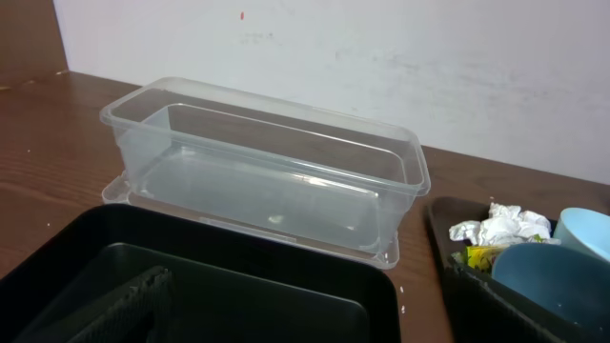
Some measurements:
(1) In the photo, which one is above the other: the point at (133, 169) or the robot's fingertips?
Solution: the point at (133, 169)
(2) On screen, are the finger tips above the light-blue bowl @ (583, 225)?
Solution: no
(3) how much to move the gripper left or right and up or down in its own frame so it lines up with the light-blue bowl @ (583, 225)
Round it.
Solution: 0.34 meters to the right, then 0.15 meters down
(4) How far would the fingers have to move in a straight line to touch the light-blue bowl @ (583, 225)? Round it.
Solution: 0.44 meters
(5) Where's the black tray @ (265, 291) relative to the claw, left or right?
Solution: left
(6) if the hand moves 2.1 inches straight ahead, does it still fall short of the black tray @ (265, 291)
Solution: yes
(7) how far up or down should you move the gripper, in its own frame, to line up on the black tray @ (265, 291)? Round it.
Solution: 0.15 meters down
